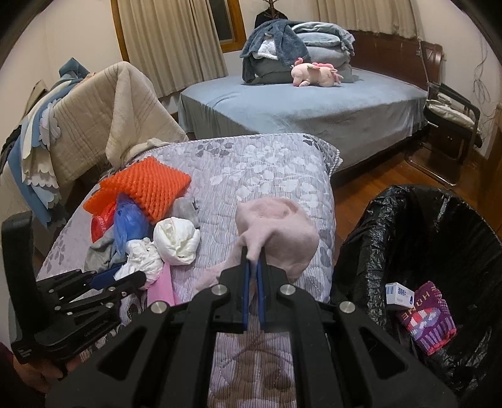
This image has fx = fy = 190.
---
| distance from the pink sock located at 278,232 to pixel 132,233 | 17 centimeters |
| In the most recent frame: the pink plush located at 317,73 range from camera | 87 centimeters |
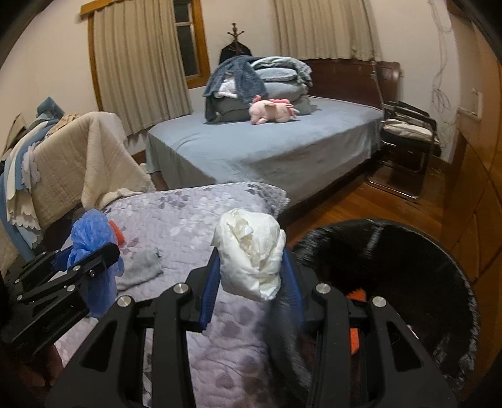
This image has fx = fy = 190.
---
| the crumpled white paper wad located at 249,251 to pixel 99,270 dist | 12 centimeters |
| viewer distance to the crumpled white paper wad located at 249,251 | 10 centimeters |
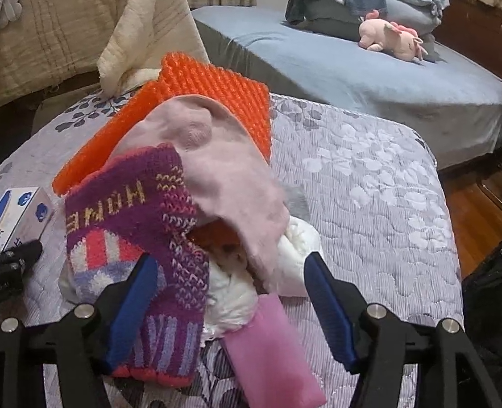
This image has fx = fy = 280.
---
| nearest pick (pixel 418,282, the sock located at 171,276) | the sock located at 171,276 |
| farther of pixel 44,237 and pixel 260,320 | pixel 44,237 |
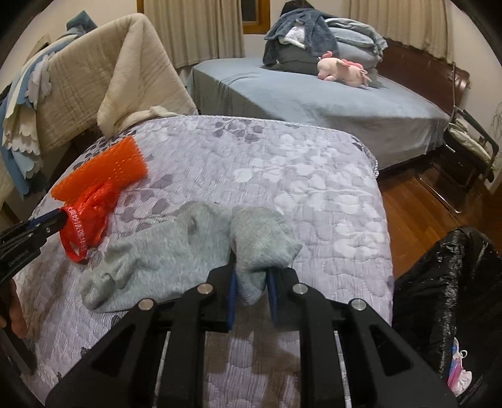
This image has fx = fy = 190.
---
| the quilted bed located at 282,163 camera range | 23 centimeters |
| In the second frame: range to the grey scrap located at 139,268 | 27 centimeters |
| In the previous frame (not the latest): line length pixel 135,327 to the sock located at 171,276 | 5 centimeters |
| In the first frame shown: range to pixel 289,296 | 7 centimeters |
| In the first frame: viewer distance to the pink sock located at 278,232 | 13 centimeters |
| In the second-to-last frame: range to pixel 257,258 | 14 centimeters |
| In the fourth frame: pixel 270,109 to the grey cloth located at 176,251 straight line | 53 centimeters |
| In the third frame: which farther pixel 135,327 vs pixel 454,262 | pixel 454,262 |
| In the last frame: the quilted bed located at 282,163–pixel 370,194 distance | 11 centimeters |
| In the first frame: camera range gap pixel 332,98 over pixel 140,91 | 26 centimeters |
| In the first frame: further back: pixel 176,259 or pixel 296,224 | pixel 176,259 |
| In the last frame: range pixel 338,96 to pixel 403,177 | 84 centimeters |
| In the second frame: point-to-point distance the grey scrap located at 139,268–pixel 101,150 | 43 centimeters |
